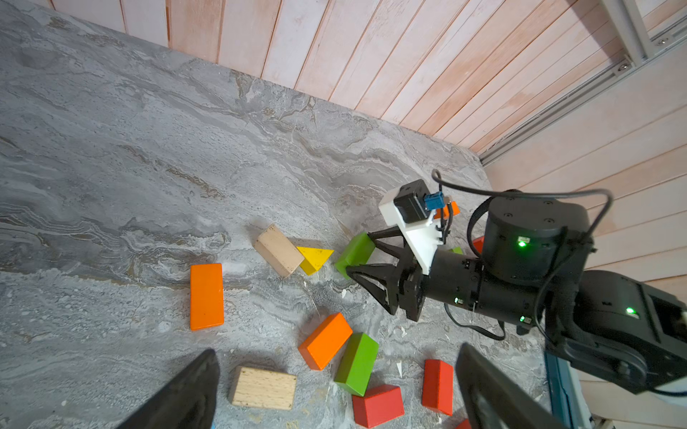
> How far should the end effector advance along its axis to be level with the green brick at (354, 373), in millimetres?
~114 millimeters.
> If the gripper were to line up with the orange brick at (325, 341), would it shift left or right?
Left.
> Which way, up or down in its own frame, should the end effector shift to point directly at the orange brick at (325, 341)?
Down.
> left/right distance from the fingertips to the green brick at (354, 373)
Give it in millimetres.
Right: 20 millimeters.
